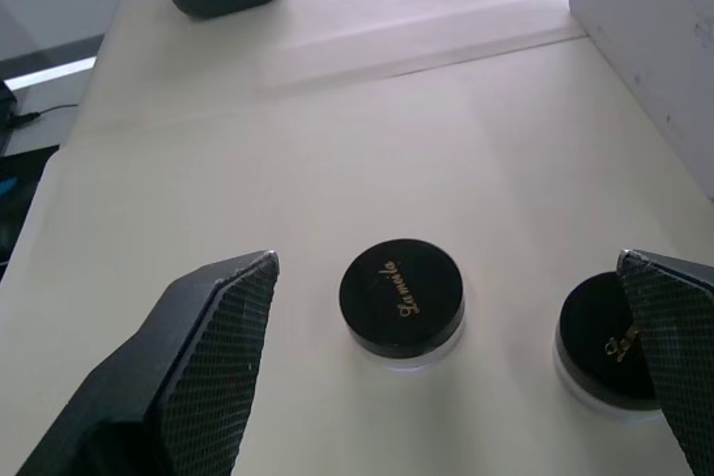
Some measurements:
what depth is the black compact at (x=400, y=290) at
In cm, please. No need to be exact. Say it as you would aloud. Twenty centimetres.
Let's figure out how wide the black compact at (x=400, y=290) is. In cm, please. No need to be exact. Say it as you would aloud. Five centimetres.
